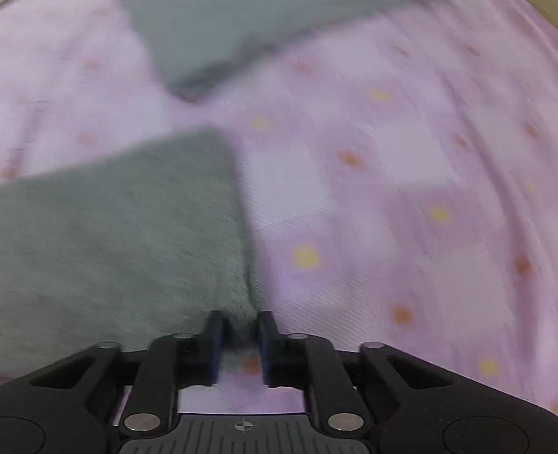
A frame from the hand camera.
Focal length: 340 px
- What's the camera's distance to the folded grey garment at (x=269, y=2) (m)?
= 0.23
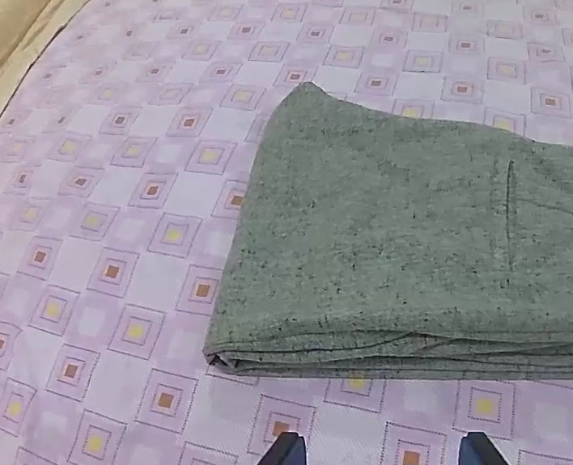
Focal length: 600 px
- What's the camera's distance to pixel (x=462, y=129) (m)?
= 0.45
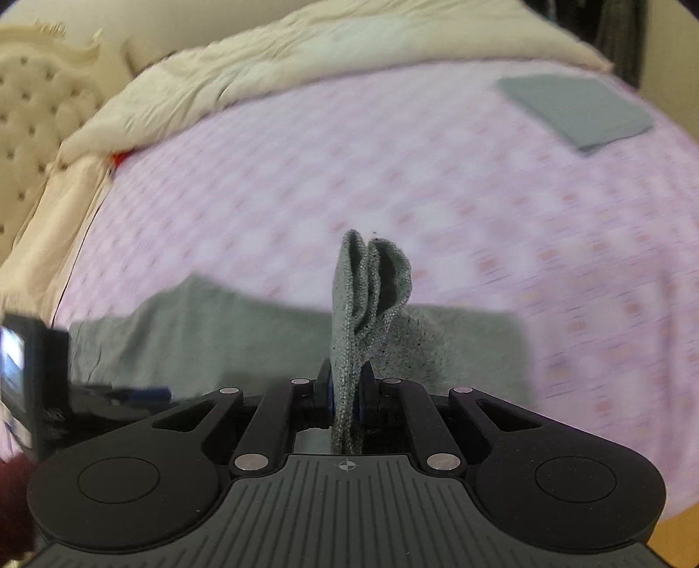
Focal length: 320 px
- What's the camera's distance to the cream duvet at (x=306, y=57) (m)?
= 0.69
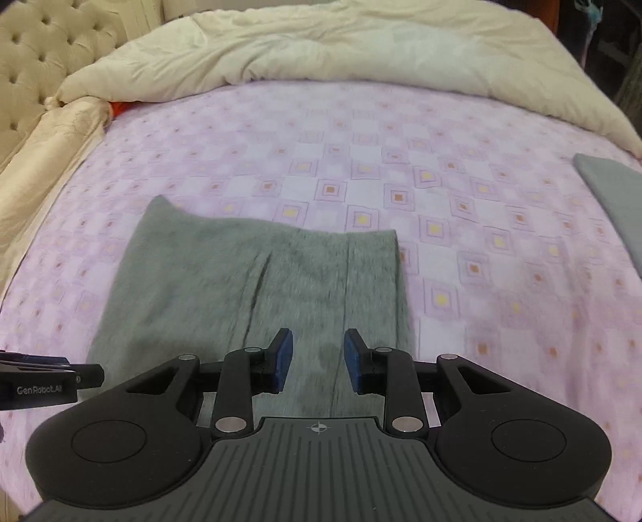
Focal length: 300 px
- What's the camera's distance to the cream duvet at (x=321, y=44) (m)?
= 0.59
